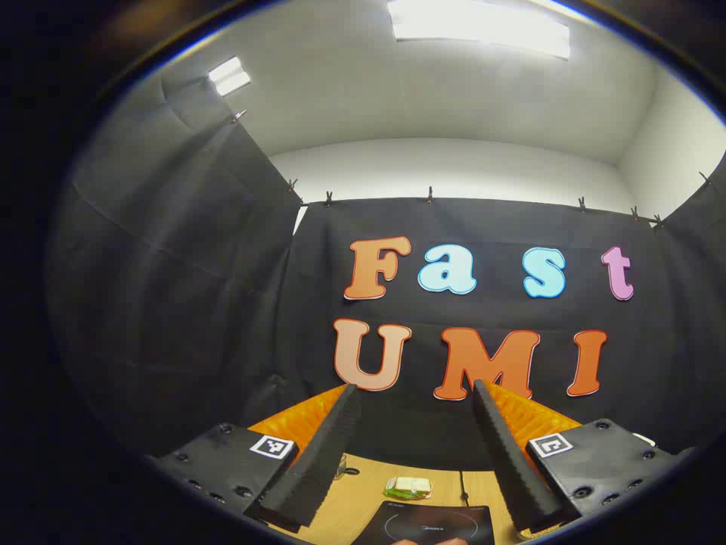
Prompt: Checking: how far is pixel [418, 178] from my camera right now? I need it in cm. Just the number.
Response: 183

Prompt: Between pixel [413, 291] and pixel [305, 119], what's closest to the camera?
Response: pixel [413, 291]

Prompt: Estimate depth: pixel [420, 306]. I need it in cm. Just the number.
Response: 83

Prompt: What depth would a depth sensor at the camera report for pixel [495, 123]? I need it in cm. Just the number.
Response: 158

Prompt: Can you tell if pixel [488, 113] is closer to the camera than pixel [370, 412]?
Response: No

